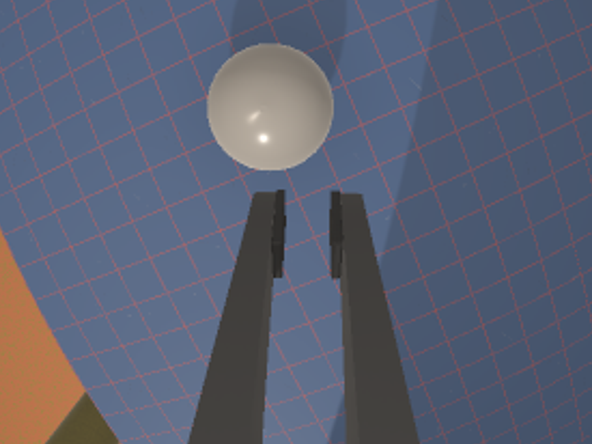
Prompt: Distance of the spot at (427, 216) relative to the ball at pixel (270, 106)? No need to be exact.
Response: About 11 cm.

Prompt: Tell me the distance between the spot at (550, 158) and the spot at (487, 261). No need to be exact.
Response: About 7 cm.

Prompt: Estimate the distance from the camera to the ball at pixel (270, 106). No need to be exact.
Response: About 19 cm.

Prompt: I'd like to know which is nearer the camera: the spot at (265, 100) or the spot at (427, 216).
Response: The spot at (265, 100).

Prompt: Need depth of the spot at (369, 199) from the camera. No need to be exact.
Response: About 25 cm.

